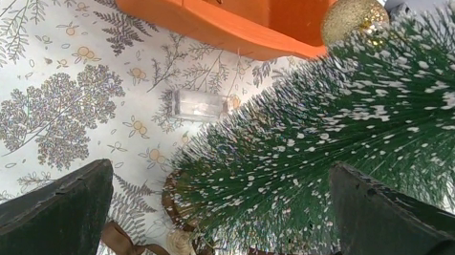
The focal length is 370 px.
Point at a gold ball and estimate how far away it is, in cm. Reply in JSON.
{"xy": [354, 12], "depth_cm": 20.7}
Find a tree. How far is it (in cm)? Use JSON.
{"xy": [416, 101], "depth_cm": 13.5}
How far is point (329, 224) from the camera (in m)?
0.186
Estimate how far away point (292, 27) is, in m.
0.505
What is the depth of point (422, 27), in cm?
12.9
